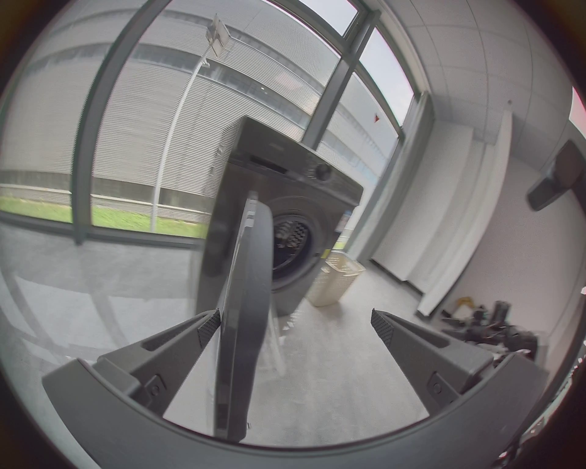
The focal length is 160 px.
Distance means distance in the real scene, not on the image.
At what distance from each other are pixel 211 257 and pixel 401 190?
2.580 metres

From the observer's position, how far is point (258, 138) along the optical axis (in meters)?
0.349

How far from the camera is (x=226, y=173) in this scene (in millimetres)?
359

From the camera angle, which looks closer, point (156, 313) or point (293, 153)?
point (293, 153)

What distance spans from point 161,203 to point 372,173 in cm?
230.2

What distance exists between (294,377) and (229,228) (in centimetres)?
70.4

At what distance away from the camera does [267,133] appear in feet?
1.176

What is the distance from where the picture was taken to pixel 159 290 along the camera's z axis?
2.152 ft

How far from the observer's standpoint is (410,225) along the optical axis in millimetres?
2227

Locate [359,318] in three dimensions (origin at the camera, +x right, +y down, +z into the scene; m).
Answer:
(0.539, 0.688, 1.135)

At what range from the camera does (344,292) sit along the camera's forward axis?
119.3 centimetres

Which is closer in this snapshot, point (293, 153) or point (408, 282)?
point (293, 153)

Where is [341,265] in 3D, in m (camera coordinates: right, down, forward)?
(0.427, 0.273, 1.335)

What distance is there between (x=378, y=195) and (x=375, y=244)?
81.7cm

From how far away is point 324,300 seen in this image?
108.1 cm

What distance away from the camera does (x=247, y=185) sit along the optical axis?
40.2cm

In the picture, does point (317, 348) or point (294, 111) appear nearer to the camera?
point (317, 348)
